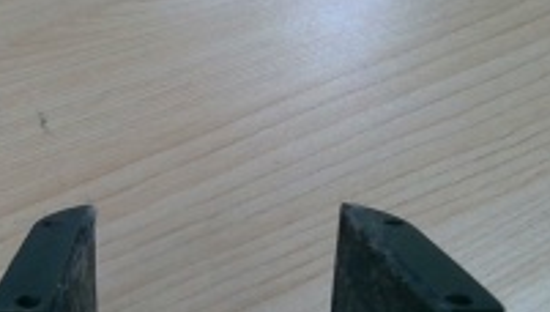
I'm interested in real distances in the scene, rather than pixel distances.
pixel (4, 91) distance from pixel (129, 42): 6 centimetres
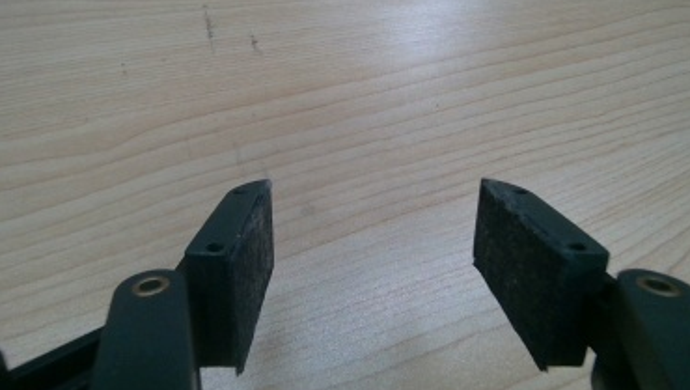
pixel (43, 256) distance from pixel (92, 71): 9 centimetres
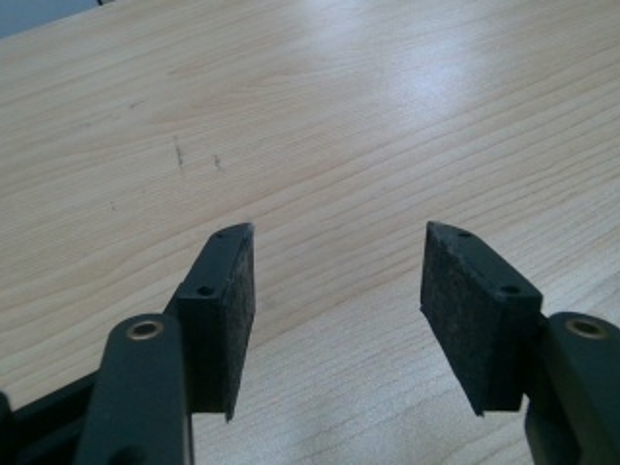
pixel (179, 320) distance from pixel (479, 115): 22 centimetres
